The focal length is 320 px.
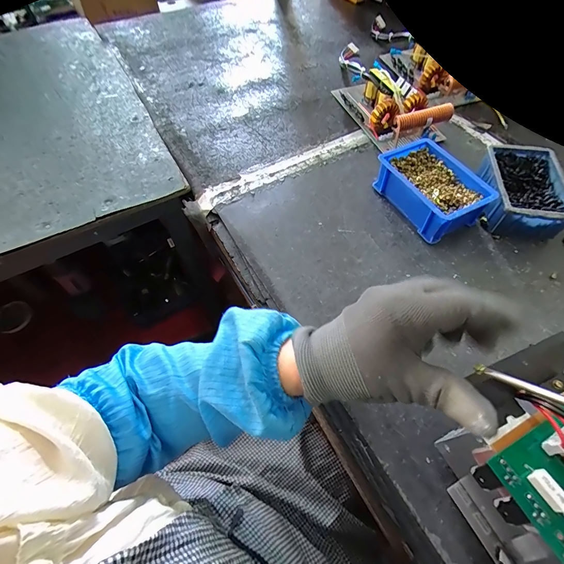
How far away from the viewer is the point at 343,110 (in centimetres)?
65.6

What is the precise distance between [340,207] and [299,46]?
1.954ft

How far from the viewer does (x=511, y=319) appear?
0.676 ft

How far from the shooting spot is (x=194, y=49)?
793mm

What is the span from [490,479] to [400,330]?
13.5cm

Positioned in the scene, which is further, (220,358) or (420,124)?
(420,124)

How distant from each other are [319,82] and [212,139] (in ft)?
1.053

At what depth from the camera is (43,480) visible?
0.179m

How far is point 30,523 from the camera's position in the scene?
15.3 centimetres

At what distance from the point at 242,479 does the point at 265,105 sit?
657 mm

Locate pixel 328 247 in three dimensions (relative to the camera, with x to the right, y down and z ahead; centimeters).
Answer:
(6.6, -4.8, 44.8)

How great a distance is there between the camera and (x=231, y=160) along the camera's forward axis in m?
0.547

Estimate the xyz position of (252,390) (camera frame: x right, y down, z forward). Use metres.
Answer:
(-0.021, 0.077, 0.226)

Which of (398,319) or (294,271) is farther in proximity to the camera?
(294,271)

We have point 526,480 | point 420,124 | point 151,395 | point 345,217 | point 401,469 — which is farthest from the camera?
point 420,124

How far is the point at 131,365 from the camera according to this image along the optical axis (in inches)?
11.21

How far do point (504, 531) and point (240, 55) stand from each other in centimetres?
97.0

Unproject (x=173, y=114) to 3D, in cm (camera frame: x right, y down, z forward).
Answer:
(-21.0, -32.2, 61.5)

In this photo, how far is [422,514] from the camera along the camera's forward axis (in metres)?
0.283

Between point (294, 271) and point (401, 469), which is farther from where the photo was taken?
point (294, 271)

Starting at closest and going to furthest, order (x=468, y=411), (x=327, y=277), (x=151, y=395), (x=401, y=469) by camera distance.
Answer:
(x=468, y=411), (x=151, y=395), (x=401, y=469), (x=327, y=277)

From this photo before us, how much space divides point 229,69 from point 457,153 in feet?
1.767

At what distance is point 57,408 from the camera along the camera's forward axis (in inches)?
8.29
